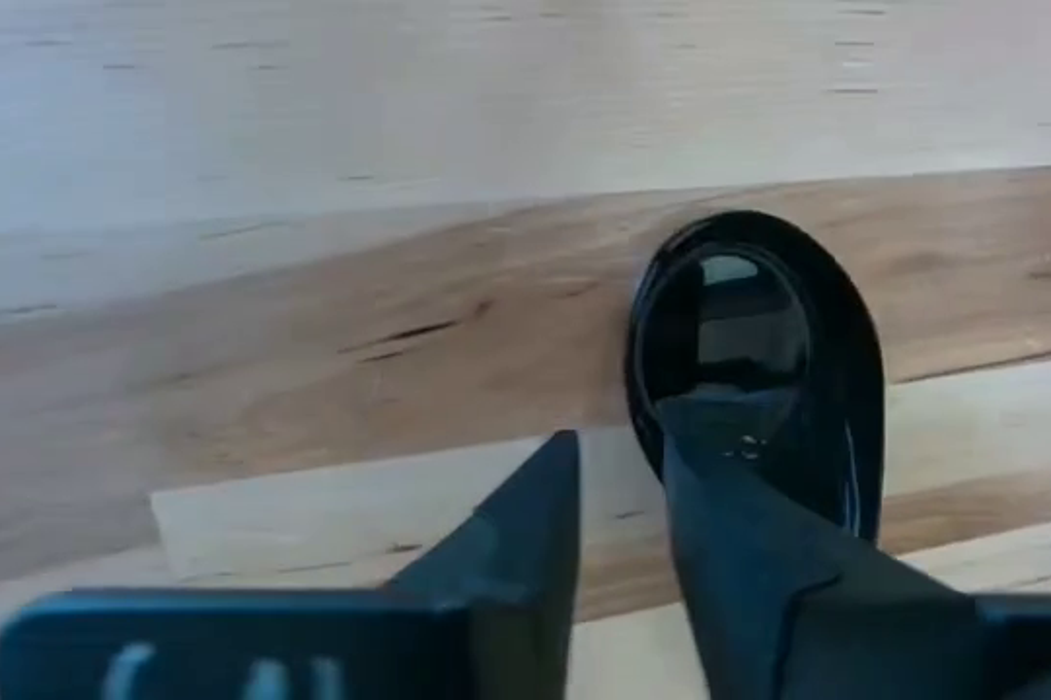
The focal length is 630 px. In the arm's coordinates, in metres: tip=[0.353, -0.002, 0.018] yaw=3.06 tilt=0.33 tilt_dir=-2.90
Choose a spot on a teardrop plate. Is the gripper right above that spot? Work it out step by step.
Teardrop plate: pixel (756, 360)
Going straight down, the gripper lands at: (604, 436)
Offset right in the image ≈ 0.029 m
Offset up in the image ≈ 0.014 m
Image right, in the arm's axes = (cos(yaw), sin(yaw)) = (cos(3.06), sin(3.06)) = (-0.997, 0.082)
Image up, in the arm's axes = (-sin(yaw), cos(yaw)) = (-0.082, -0.997)
Move = offset right × image right + offset up × image up = 0.029 × (-0.997, 0.082) + 0.014 × (-0.082, -0.997) = (-0.030, -0.012) m
Target = tip + move = (0.353, -0.002) + (-0.030, -0.012) = (0.323, -0.014) m
Distance to move = √((-0.030)² + (-0.012)²) = 0.032 m
Lined up (within 0.02 m)? 0.032 ≥ 0.02, so no
